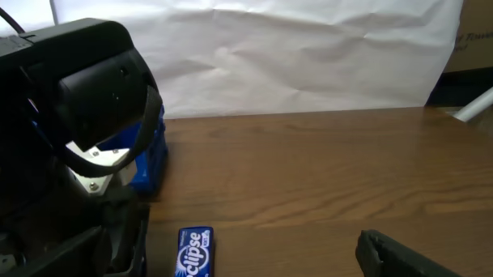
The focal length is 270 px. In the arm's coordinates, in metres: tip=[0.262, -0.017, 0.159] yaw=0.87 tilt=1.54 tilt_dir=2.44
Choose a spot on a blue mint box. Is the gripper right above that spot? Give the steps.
Blue mint box: at (195, 263)
Where the gripper would land: below the picture
Error right in the picture ≈ -0.047 m
Error up in the picture ≈ 0.094 m
Picture right, in the arm's axes = (cos(yaw), sin(yaw)) = (cos(0.87), sin(0.87)) = (0.645, 0.764)
Picture up, in the arm's axes = (-sin(yaw), cos(yaw)) = (-0.764, 0.645)
Move = error right × picture right + error up × picture up = -0.047 × (0.645, 0.764) + 0.094 × (-0.764, 0.645) = (-0.102, 0.025) m
New position = tip + move = (0.262, -0.017) + (-0.102, 0.025) = (0.160, 0.008) m
Distance to move = √((-0.102)² + 0.025²) = 0.105 m
Lined up (within 0.02 m)? 0.105 ≥ 0.02, so no
